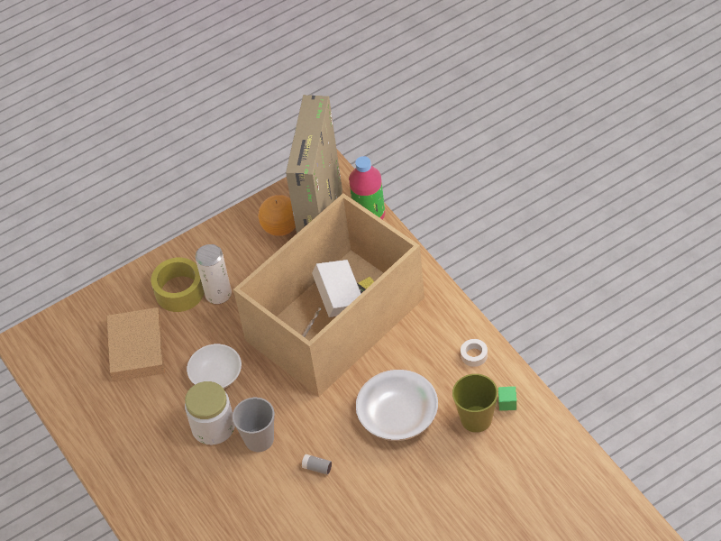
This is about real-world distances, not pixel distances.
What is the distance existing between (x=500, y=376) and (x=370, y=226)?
382 mm

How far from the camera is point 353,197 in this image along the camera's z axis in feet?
11.526

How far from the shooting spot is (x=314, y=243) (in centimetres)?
340.5

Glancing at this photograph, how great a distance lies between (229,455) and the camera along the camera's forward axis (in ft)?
10.719

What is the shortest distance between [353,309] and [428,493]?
36.4 centimetres

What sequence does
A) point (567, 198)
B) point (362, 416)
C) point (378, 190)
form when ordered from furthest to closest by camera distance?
point (567, 198), point (378, 190), point (362, 416)

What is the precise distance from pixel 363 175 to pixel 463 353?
0.414 metres

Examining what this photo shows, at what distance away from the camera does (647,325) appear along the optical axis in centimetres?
446.4

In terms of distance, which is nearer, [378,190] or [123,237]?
[378,190]

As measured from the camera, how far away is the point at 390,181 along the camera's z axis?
189.62 inches

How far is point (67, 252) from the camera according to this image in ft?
15.617

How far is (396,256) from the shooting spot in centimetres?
339.7

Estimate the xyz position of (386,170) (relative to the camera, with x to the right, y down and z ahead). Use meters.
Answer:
(0.071, -0.275, 4.841)

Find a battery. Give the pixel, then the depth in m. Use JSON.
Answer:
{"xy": [316, 464], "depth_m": 3.212}

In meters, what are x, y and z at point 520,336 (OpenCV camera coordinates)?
(0.408, 0.169, 4.475)

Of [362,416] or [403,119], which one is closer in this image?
[362,416]

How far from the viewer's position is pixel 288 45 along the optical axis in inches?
203.07

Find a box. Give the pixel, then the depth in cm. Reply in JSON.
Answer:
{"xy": [313, 161], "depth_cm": 329.9}

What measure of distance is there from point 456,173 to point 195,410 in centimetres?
177.9
